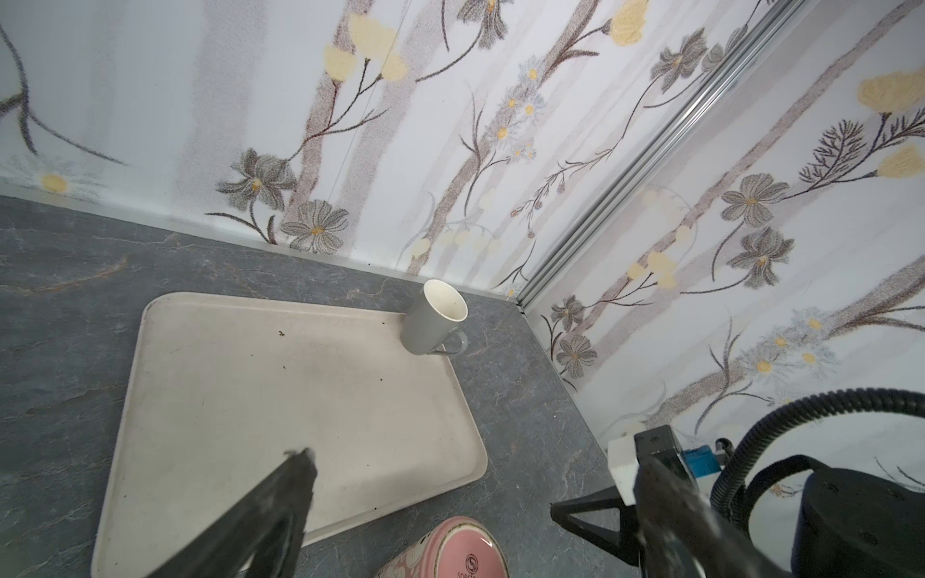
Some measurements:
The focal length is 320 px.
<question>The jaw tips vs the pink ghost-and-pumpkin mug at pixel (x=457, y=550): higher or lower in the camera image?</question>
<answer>higher</answer>
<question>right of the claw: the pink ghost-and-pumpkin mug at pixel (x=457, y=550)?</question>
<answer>no</answer>
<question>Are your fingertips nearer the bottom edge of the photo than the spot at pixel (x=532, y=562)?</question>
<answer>no</answer>
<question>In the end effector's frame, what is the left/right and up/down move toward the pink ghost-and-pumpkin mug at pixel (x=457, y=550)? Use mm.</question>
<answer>left 11, down 202</answer>
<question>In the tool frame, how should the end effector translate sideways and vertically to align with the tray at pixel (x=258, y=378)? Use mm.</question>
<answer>left 238, down 161</answer>
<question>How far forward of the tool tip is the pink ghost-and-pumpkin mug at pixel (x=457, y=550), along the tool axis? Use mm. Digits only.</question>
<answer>79</answer>
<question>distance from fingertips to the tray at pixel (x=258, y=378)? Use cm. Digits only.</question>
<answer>36.3</answer>
